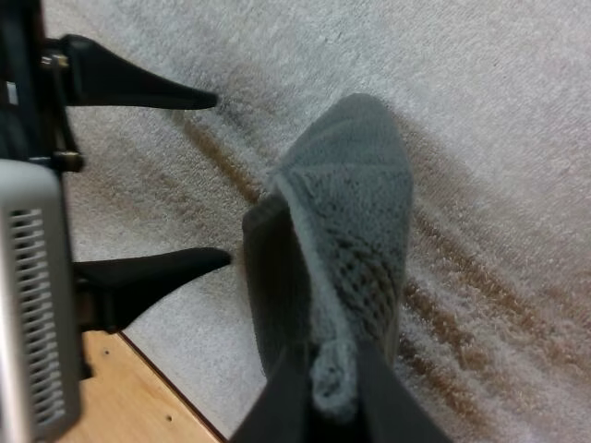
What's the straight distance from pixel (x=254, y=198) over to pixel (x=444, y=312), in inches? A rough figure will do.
Straight line: 6 inches.
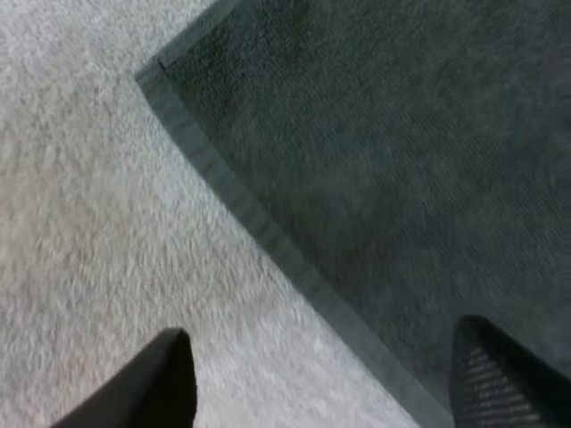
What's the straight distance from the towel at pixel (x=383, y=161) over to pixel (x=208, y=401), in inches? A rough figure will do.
Straight line: 6 inches.
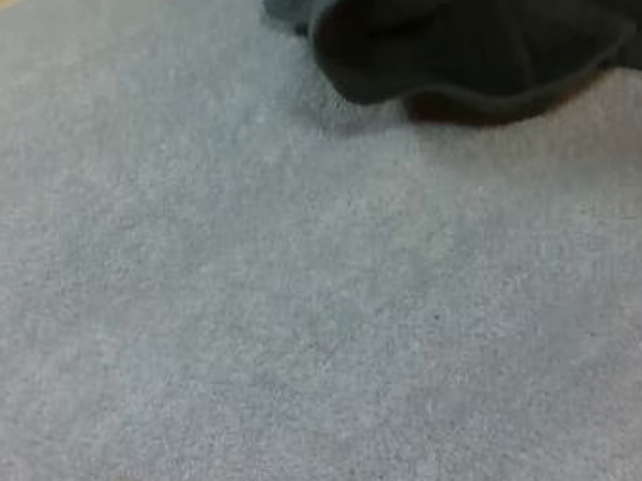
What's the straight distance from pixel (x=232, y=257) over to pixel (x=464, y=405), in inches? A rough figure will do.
Straight line: 5 inches.
